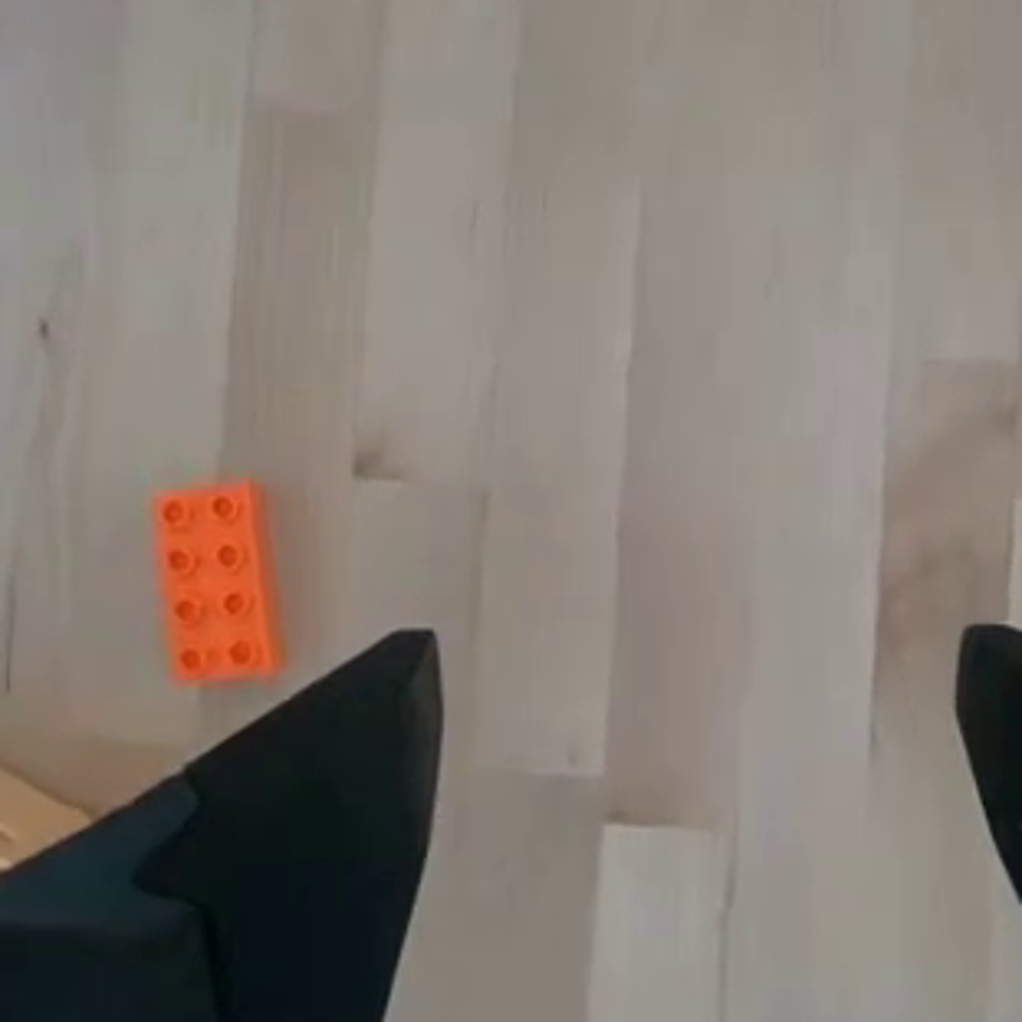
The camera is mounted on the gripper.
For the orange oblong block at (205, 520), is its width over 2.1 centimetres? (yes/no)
yes
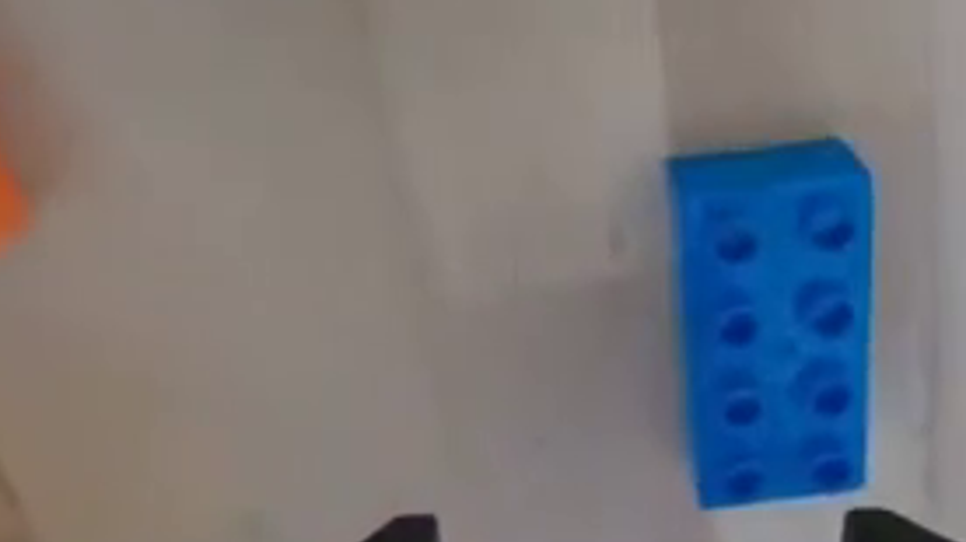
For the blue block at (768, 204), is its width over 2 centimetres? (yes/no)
yes
